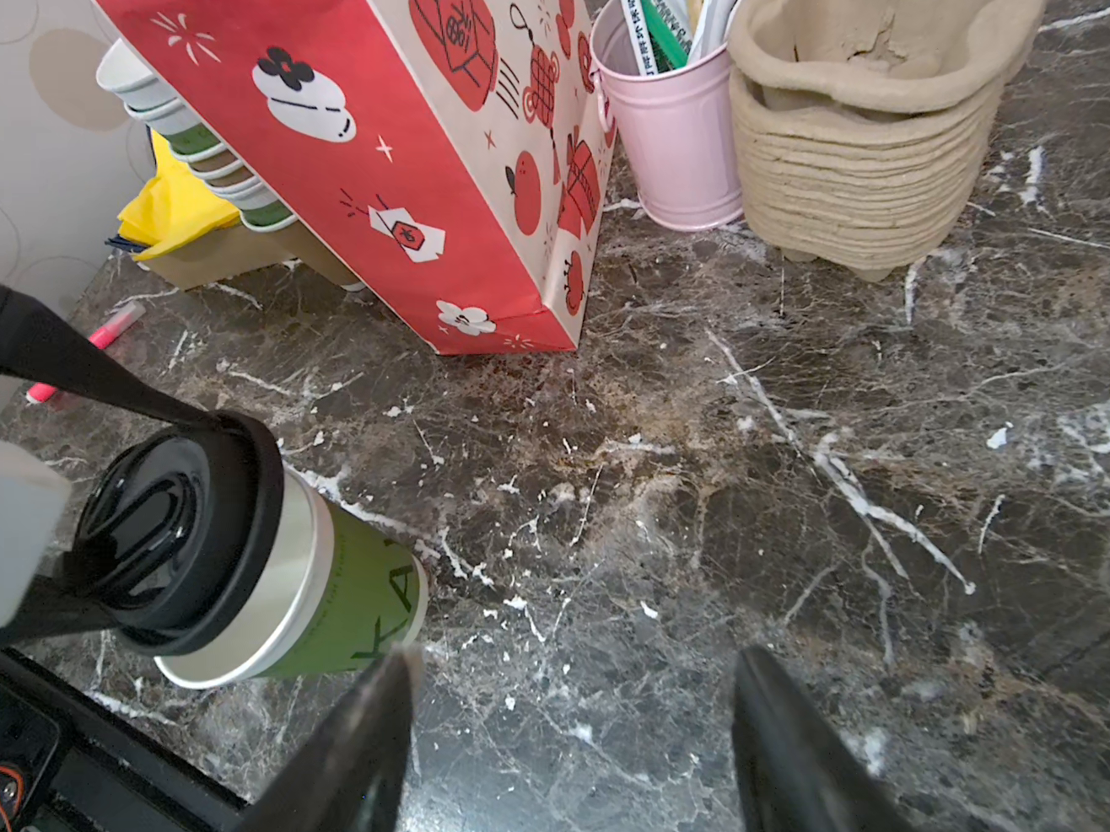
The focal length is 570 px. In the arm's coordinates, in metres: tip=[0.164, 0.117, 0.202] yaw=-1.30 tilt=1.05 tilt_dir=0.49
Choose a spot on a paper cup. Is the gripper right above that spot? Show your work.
Paper cup: pixel (337, 599)
Where the gripper would land: (730, 714)
Error right in the image ~ -0.154 m
Error up in the image ~ 0.039 m
Image right, in the arm's axes = (cos(yaw), sin(yaw)) = (cos(-1.30), sin(-1.30)) = (0.267, -0.964)
Image up, in the arm's axes = (-sin(yaw), cos(yaw)) = (0.964, 0.267)
Move = error right * image right + error up * image up = -0.154 * (0.267, -0.964) + 0.039 * (0.964, 0.267) = (-0.004, 0.159) m
New position = tip + move = (0.164, 0.117) + (-0.004, 0.159) = (0.160, 0.276) m
Length of the move = sqrt((-0.004)**2 + 0.159**2) = 0.159 m
Lined up (within 0.02 m)? 0.159 >= 0.02, so no
